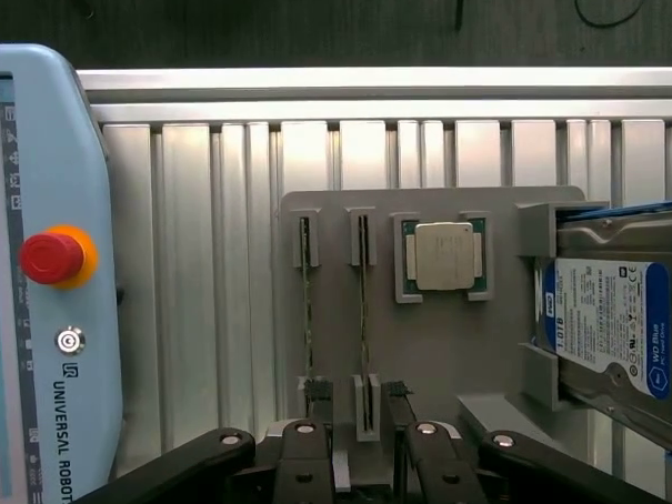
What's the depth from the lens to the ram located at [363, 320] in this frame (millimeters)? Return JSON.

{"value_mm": 282}

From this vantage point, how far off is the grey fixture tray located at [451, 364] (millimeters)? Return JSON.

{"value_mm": 295}

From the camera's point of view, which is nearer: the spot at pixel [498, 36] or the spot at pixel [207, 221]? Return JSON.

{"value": "spot at pixel [207, 221]"}

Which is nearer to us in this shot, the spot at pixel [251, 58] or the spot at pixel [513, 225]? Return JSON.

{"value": "spot at pixel [513, 225]"}

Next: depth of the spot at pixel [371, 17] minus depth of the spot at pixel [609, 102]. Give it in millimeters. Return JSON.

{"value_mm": 856}

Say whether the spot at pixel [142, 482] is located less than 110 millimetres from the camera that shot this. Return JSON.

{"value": true}

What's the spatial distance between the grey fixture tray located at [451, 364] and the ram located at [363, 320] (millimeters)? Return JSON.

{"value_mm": 70}

